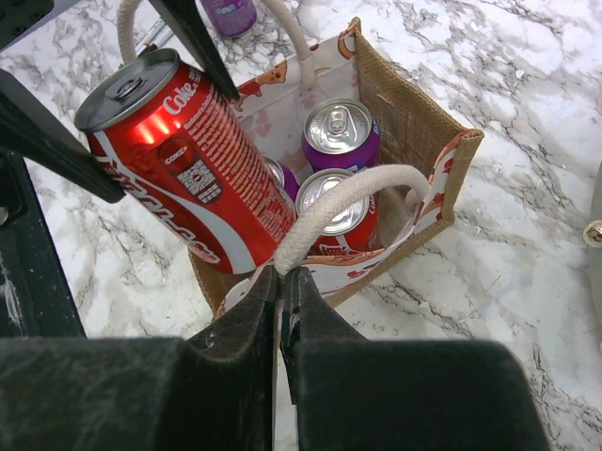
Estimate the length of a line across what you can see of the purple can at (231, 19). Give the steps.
Physical size ≈ 6.2 cm
Edge pixels: (210, 19), (256, 19)
Size in the image = 256 − 210 = 46 px
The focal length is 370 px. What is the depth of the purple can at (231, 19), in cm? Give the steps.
Distance from the camera = focal length × physical size / size in the image = 370 × 6.2 / 46 = 49.9 cm
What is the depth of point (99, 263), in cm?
43.0
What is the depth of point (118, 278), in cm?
41.8
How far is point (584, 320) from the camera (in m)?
0.310
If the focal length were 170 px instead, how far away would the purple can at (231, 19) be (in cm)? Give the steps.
Distance from the camera = focal length × physical size / size in the image = 170 × 6.2 / 46 = 22.9 cm
